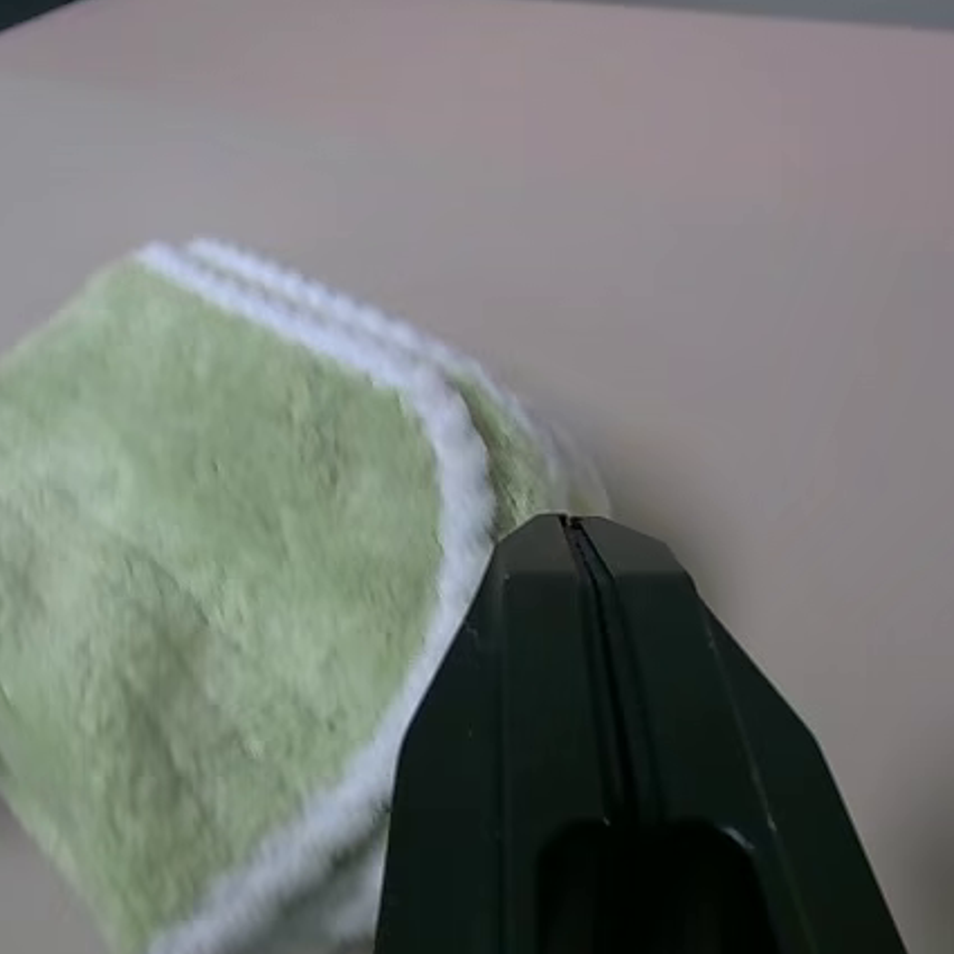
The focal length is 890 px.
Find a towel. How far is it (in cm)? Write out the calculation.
Pixel: (173, 564)
Opposite edges: (2, 794), (497, 385)
Apparent size = sqrt((497 - 2)^2 + (794 - 385)^2) = 642 px
Actual size: about 10.8 cm
Depth = focal length * actual size / apparent size = 890 * 10.8 / 642 = 15.0 cm
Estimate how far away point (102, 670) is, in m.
0.140
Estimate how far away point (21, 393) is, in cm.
19.7
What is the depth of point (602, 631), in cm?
7.1
